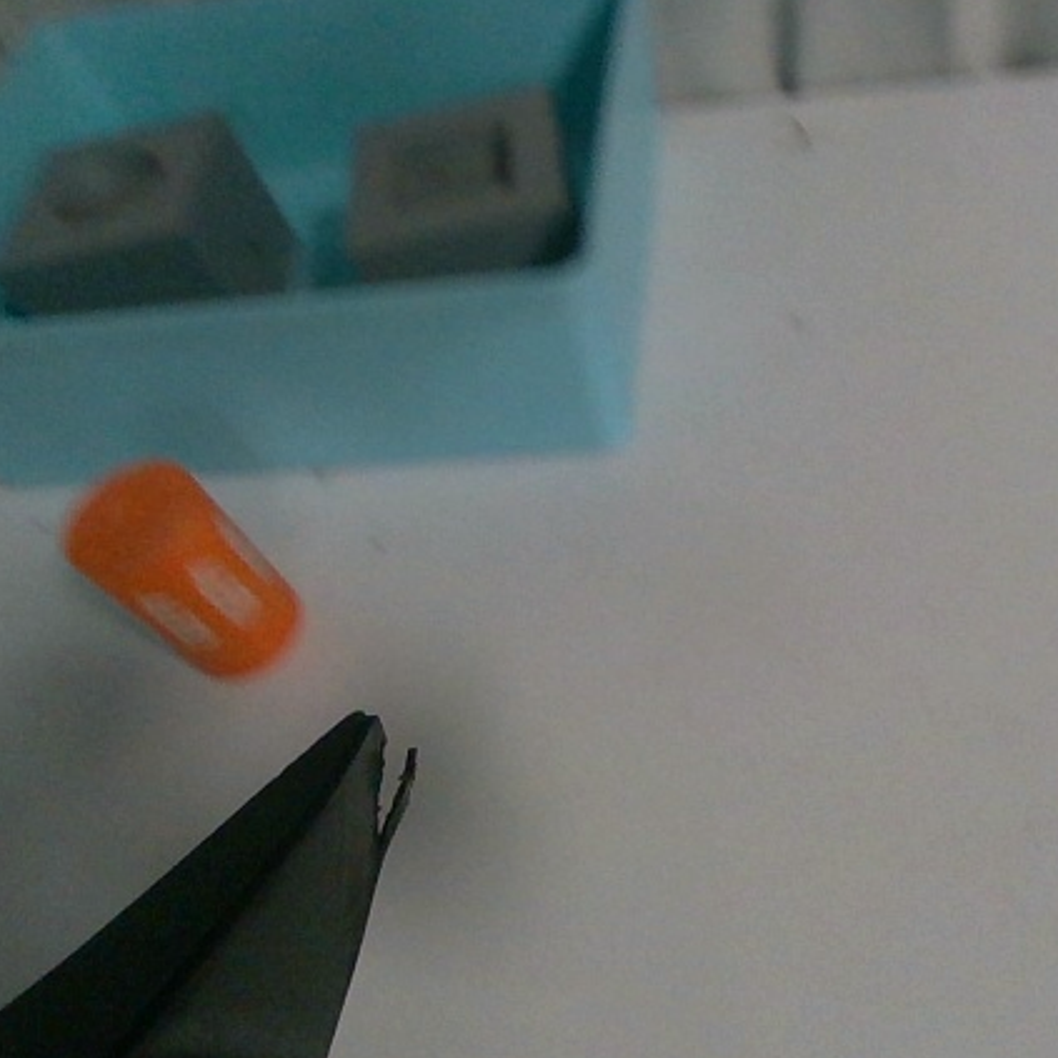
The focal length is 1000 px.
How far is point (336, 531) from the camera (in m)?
0.419
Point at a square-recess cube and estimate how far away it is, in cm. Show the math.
Location: (461, 191)
Opposite edges: (350, 206), (563, 172)
Apparent size = √((563 − 350)² + (206 − 172)²) = 216 px
Real size ≈ 8.7 cm
Depth = focal length × real size / apparent size = 1000 × 8.7 / 216 = 40.3 cm
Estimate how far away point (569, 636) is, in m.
0.372
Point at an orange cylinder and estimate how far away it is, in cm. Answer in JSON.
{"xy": [151, 536], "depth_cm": 32.2}
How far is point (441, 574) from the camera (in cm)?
39.8
